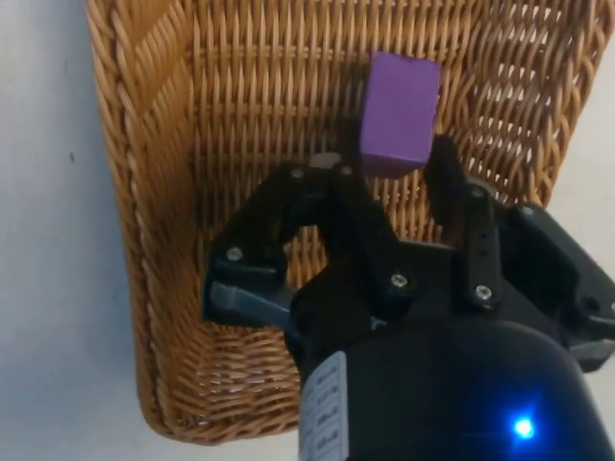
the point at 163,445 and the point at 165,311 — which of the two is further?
the point at 163,445

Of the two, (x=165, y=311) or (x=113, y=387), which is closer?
(x=165, y=311)

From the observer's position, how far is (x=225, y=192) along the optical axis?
11.49 inches

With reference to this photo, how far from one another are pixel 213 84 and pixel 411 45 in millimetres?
92

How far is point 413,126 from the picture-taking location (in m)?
0.22

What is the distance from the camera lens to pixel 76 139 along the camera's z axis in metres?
0.28

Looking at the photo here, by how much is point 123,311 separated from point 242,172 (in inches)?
4.63

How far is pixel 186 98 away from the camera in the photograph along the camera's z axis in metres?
0.26

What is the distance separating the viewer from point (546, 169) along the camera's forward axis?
0.863 feet

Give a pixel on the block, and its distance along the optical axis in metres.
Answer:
[398,114], 0.223 metres

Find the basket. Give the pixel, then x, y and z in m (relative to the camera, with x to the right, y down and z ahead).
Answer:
(153, 240), at (-0.064, 0.000, 0.240)

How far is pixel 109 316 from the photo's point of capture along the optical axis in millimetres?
338

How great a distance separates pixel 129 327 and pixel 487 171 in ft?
0.72

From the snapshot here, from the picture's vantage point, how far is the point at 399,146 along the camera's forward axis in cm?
22.2

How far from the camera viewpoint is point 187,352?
31.7 centimetres

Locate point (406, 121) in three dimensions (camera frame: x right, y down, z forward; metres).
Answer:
(0.037, -0.045, 0.222)

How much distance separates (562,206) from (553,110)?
0.12 meters

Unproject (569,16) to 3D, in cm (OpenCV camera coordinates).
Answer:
(10.4, -8.9, 23.5)
